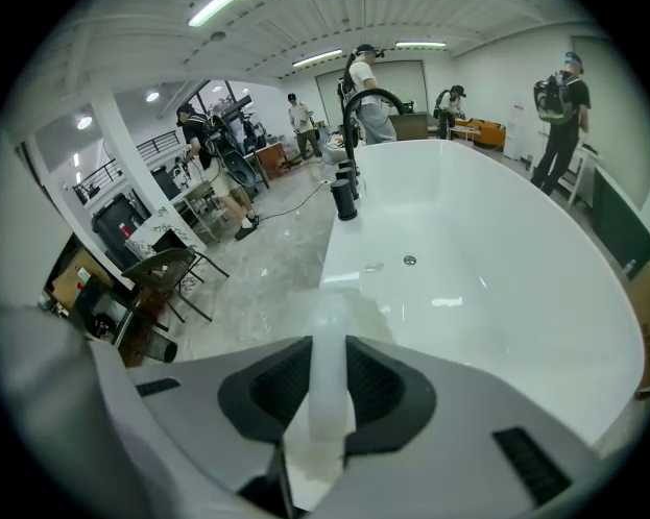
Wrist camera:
**Which is nearer to us in this shot, the surface at (356,155) or the surface at (333,231)? Tell me briefly.**
The surface at (333,231) is closer.

**From the camera, how far is the surface at (459,231)? Tell me briefly.**
Approximately 0.736m.

**Estimate how far from the lens the surface at (430,142) is. Tell me briefly.**
It's 0.814m away.

